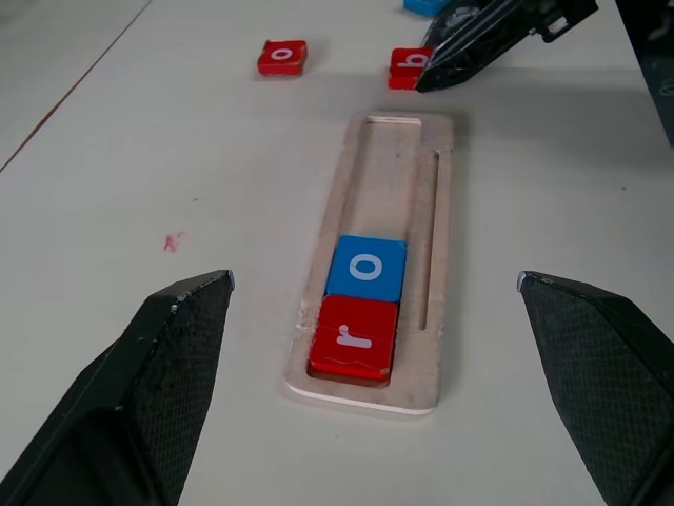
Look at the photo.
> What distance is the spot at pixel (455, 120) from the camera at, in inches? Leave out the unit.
9.3
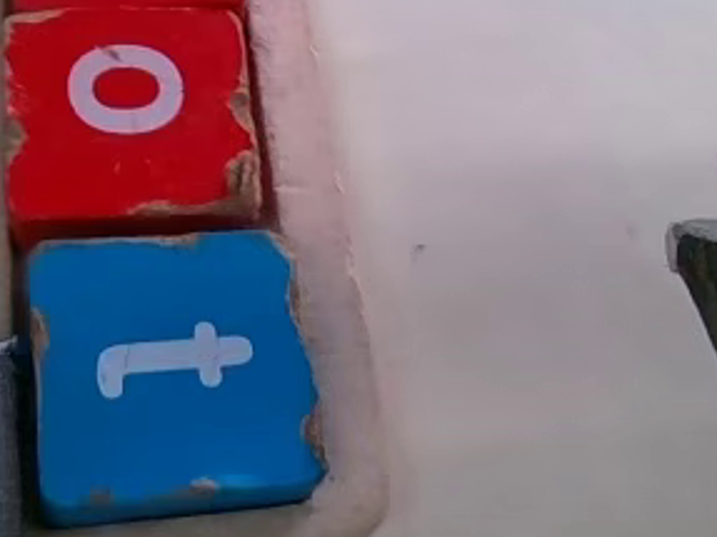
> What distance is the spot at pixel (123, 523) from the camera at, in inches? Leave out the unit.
4.0
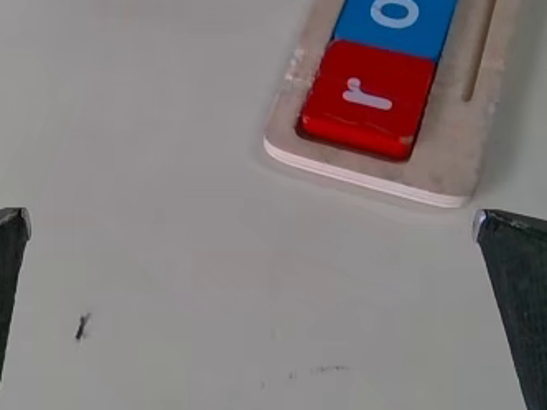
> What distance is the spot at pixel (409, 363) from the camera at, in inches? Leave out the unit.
6.2
